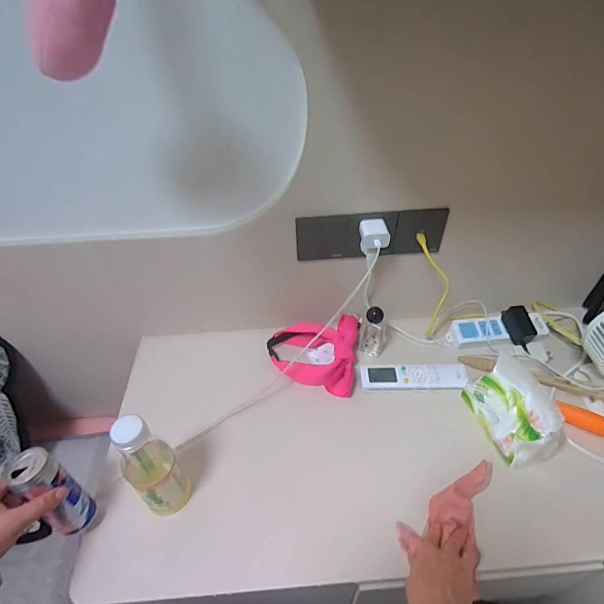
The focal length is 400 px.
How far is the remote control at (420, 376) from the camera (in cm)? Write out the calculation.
Edges: (360, 376), (467, 376)
Actual span across the line of sight: about 19.6 cm
Apparent span = 467 - 360 = 107 px
Distance from the camera = focal length * actual span / apparent span = 400 * 19.6 / 107 = 73.3 cm
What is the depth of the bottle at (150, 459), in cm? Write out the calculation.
Edges: (114, 421), (182, 507)
Actual span across the line of sight: about 14.6 cm
Apparent span = sqrt((182 - 114)^2 + (507 - 421)^2) = 110 px
Distance from the camera = focal length * actual span / apparent span = 400 * 14.6 / 110 = 53.1 cm
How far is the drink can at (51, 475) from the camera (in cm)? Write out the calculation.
Edges: (15, 456), (86, 528)
Actual span across the line of sight: about 13.4 cm
Apparent span = sqrt((86 - 15)^2 + (528 - 456)^2) = 101 px
Distance from the camera = focal length * actual span / apparent span = 400 * 13.4 / 101 = 53.1 cm
